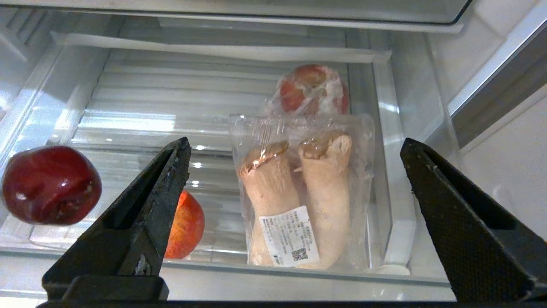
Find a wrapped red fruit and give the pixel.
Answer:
(311, 89)

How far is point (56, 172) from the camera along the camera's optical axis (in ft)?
0.79

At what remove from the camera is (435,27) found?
246 millimetres

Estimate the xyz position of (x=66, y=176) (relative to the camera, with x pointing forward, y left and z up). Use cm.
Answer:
(24.5, 18.7, -1.9)

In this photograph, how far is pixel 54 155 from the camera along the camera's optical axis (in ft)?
0.82

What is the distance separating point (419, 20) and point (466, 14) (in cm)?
3.7

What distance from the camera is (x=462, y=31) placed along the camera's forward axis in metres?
0.23

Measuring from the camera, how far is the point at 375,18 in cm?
25.6

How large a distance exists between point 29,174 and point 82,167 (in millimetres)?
39

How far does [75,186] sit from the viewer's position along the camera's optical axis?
9.77 inches

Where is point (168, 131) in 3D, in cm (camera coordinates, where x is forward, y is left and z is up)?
(38.3, 14.8, 3.2)

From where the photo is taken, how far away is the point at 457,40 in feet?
0.76

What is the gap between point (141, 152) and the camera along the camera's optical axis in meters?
0.39
